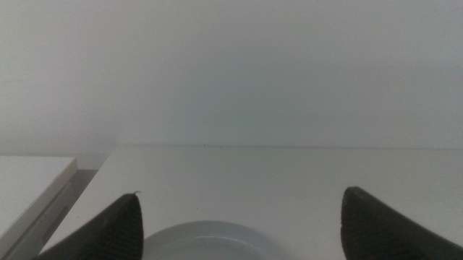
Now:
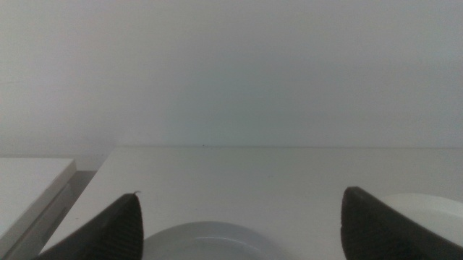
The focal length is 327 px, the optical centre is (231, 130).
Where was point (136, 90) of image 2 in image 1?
[137, 90]
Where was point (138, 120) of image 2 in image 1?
[139, 119]
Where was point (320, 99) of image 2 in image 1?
[320, 99]
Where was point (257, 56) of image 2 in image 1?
[258, 56]
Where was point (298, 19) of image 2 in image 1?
[299, 19]
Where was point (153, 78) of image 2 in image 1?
[154, 77]
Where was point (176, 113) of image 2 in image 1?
[177, 112]
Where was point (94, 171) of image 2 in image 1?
[95, 170]
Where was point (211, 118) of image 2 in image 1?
[212, 118]
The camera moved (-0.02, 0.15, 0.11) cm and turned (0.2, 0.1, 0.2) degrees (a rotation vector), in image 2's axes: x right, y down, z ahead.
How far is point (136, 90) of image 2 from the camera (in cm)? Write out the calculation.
Match in image 1: (137, 90)
Lens distortion: small
Without the rotation = (137, 90) rotated by (-0.2, -0.1, -0.2) degrees = (136, 91)
Disparity in y = 91 − 90 = 1 px, too small to triangulate
Estimated depth ≈ 61.7 cm
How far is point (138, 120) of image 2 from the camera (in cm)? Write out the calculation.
Match in image 1: (139, 119)
Lens distortion: small
Without the rotation = (139, 119) rotated by (-0.2, -0.1, -0.2) degrees = (138, 120)
Disparity in x = 138 − 138 = 0 px, too small to triangulate
Estimated depth ≈ 64.1 cm
